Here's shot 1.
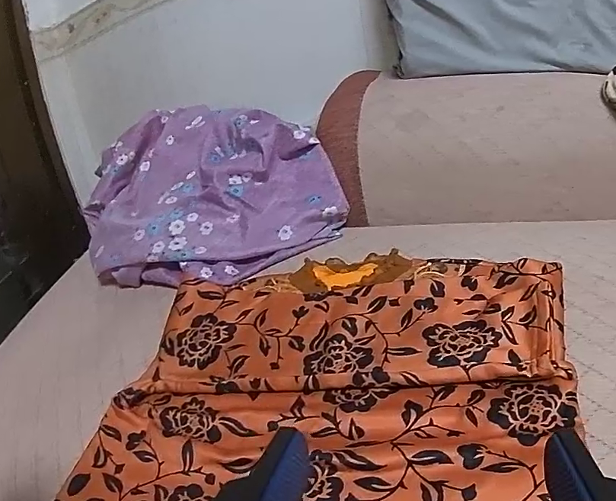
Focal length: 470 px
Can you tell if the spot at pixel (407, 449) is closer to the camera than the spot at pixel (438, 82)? yep
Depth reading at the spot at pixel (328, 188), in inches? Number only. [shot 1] 30.0
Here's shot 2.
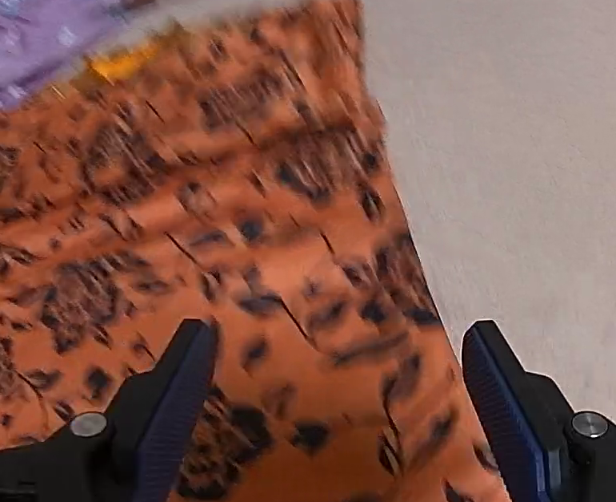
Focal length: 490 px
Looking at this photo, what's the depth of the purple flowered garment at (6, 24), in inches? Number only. 21.2
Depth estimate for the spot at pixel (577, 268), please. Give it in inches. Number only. 10.4
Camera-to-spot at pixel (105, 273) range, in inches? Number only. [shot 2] 13.3
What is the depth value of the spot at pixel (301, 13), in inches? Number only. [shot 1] 37.1
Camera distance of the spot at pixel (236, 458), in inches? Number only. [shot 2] 9.7
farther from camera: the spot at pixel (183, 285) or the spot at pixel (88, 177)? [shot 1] spot at pixel (88, 177)
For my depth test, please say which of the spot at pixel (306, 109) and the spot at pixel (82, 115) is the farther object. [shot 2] spot at pixel (82, 115)
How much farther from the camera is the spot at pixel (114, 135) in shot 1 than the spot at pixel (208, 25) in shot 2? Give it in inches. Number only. 29.9
